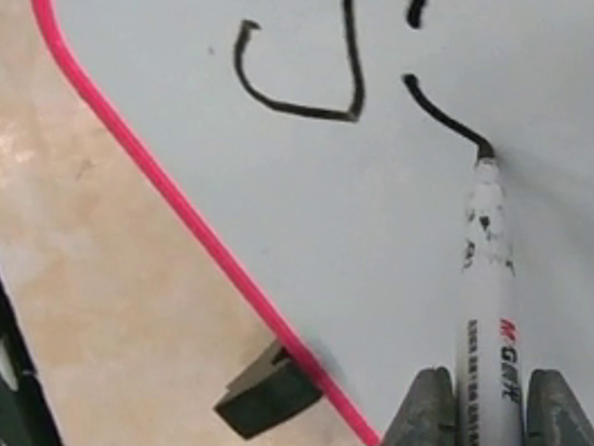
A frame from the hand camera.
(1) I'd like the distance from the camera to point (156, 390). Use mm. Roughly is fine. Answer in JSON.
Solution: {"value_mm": 295}
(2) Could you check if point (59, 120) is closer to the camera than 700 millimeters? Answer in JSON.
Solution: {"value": true}
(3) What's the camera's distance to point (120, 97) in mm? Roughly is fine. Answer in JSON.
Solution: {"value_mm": 250}
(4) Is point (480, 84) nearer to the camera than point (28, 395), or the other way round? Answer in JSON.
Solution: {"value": "point (480, 84)"}
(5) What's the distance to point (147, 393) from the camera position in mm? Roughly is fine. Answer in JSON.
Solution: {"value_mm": 295}
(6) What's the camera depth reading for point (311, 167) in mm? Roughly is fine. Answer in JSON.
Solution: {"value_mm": 219}
